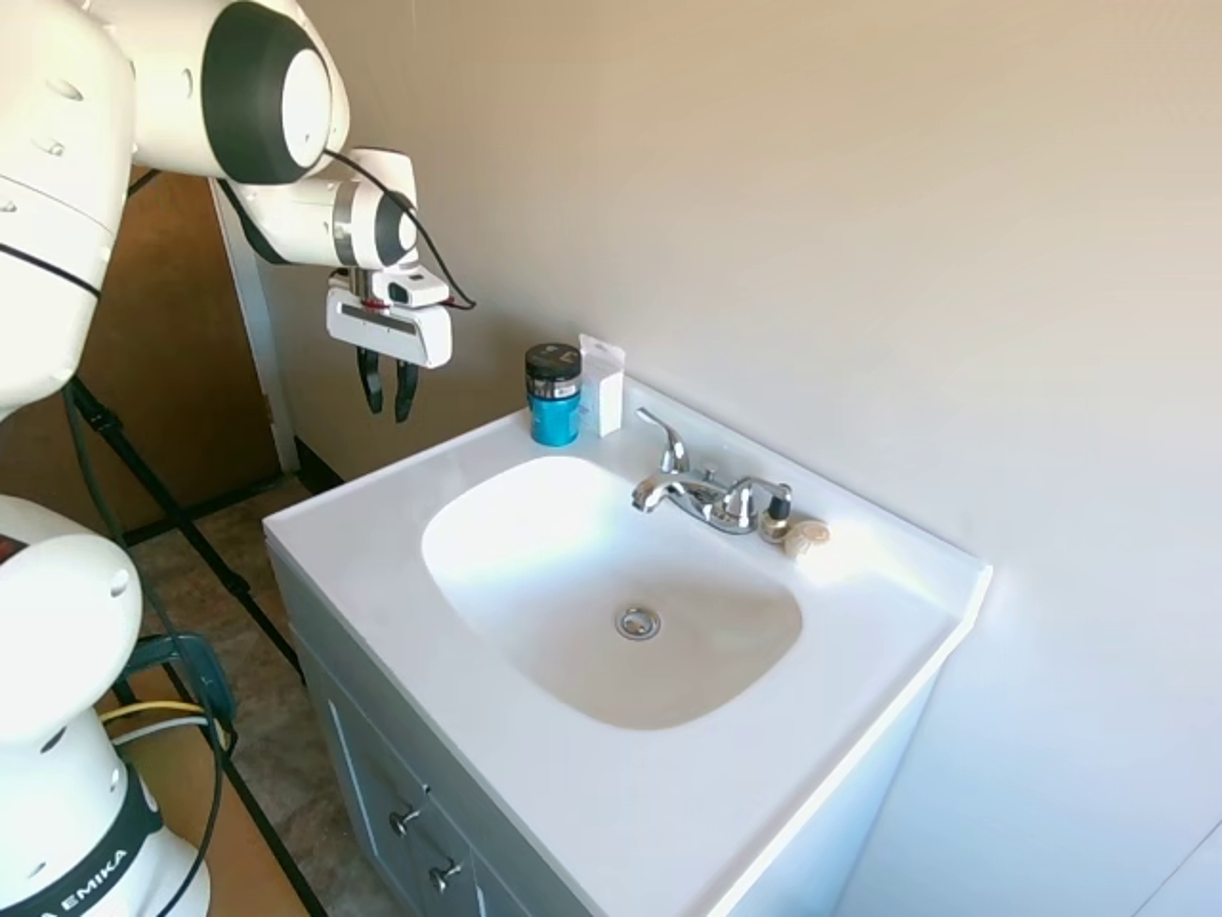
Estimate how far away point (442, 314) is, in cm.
95.4
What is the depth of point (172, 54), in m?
0.415
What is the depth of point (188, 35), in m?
0.416
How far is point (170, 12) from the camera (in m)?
0.417
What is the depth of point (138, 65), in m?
0.416
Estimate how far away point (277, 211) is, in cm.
80.8
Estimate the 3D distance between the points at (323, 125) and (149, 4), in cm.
10.2
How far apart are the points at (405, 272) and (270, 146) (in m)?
0.505
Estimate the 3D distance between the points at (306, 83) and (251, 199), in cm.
35.2
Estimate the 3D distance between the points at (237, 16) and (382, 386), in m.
0.660
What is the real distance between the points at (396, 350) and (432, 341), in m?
0.068
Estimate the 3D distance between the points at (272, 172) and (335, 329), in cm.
59.6
